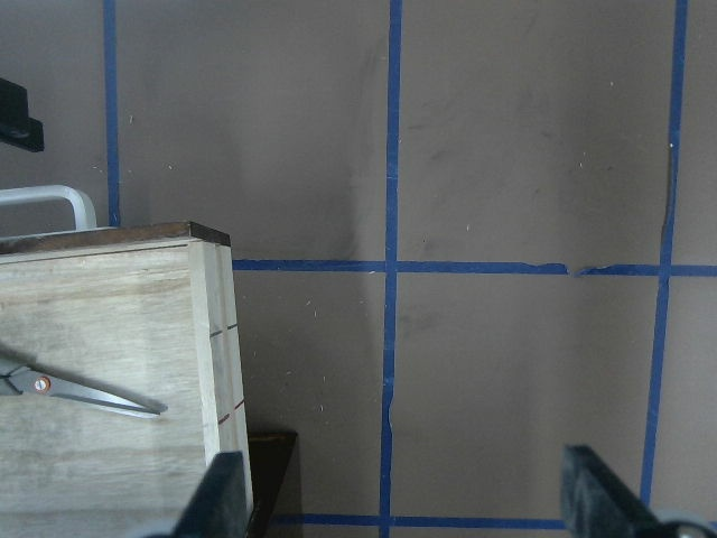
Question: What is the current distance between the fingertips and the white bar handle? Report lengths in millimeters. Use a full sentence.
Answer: From the end effector fingertips to the white bar handle it is 288 mm.

